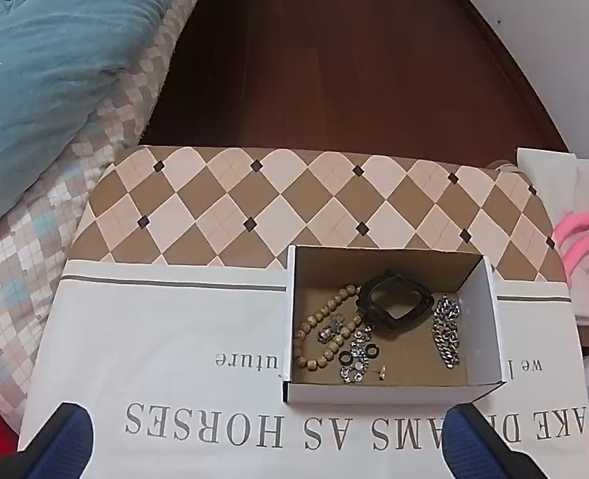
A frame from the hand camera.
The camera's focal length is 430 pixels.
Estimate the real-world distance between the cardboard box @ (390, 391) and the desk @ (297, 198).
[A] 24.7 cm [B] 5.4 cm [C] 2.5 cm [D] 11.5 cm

A

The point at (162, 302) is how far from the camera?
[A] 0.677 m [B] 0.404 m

B

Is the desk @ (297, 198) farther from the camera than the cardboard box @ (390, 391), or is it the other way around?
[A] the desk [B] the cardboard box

A

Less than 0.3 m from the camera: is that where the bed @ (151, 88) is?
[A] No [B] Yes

A

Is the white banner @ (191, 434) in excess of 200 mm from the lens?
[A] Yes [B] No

A

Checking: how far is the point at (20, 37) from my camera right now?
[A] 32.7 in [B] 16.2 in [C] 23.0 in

B

